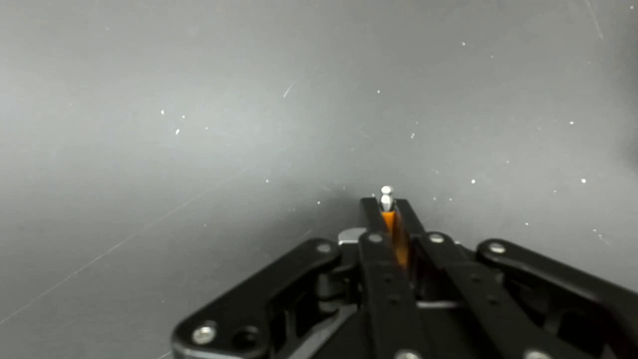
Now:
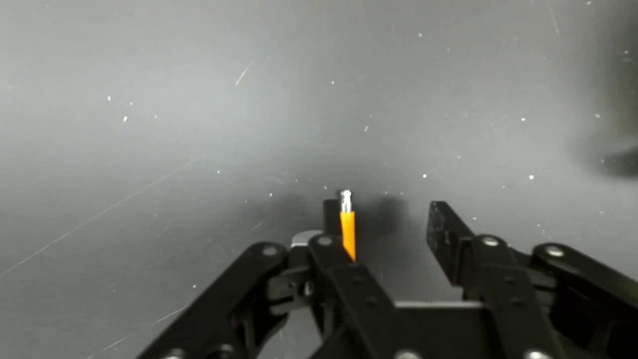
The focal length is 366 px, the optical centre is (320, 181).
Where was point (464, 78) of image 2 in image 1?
[509, 84]
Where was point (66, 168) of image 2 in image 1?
[122, 179]
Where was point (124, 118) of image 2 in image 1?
[177, 131]
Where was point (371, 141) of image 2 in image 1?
[417, 147]
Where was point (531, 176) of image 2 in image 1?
[583, 180]
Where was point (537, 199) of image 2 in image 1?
[591, 203]
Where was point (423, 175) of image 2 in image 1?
[472, 181]
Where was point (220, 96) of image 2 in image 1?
[269, 108]
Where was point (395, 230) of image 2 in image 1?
hidden
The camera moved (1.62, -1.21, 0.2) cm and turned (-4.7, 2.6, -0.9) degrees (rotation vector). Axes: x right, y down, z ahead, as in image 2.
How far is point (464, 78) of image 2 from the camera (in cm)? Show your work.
Same point in image 1: (509, 84)
Lens distortion: small
With the camera's turn undone = (509, 84) rotated by (4.7, -2.6, 0.9) degrees = (495, 57)
Shift in x = 495 − 464 = 31 px
Pixels from centre = 495 − 320 = 175 px
Depth = (focal length × move right − pixels from centre × move ahead) ÷ shift = (366 × 1.62 − 175 × 0.2) ÷ 31 = (592.92 − 35) ÷ 31 = 557.92 ÷ 31 = 18.0 cm
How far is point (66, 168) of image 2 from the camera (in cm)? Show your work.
Same point in image 1: (122, 179)
Lens distortion: small
With the camera's turn undone = (122, 179) rotated by (4.7, -2.6, 0.9) degrees = (99, 145)
Shift in x = 99 − 66 = 33 px
Pixels from centre = 99 − 320 = -221 px
Depth = (focal length × move right − pixels from centre × move ahead) ÷ shift = (366 × 1.62 − (-221) × 0.2) ÷ 33 = (592.92 − (-44.2)) ÷ 33 = 637.12 ÷ 33 = 19.3 cm
